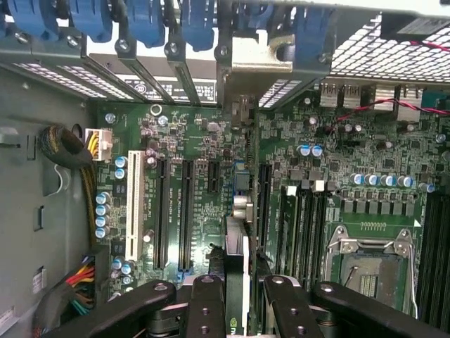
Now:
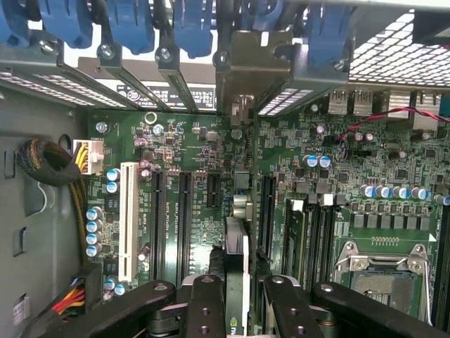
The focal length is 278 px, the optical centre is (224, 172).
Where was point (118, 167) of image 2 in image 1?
[125, 155]
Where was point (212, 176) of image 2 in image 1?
[213, 163]
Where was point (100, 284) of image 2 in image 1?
[108, 263]
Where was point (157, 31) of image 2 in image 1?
[167, 28]
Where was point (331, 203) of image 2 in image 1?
[322, 189]
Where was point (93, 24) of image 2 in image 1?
[112, 22]
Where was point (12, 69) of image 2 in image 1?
[40, 61]
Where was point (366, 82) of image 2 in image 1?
[354, 77]
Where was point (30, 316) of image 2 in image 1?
[47, 287]
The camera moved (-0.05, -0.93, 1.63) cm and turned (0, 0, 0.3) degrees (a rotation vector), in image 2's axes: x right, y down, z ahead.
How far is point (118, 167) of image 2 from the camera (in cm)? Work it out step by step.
Match in image 1: (125, 155)
Lens distortion: small
With the camera's turn undone = (125, 155) rotated by (0, 0, -0.3) degrees = (125, 156)
Disparity in y = 156 - 167 = -11 px
Pixels from centre = 156 - 172 = -16 px
Depth = (focal length * move down - pixels from centre * move ahead) / disparity = (278 * (-0.93) - (-16) * 1.63) / (-11) = (-258.54 - (-26.08)) / (-11) = -232.46 / (-11) = 21.1 cm
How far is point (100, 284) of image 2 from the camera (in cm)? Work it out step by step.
Match in image 1: (108, 263)
Lens distortion: small
With the camera's turn undone = (108, 263) rotated by (0, 0, -0.3) degrees = (108, 264)
Disparity in y = 264 - 284 = -20 px
Pixels from centre = 264 - 172 = 92 px
Depth = (focal length * move down - pixels from centre * move ahead) / disparity = (278 * (-0.93) - 92 * 1.63) / (-20) = (-258.54 - 149.96) / (-20) = -408.5 / (-20) = 20.4 cm
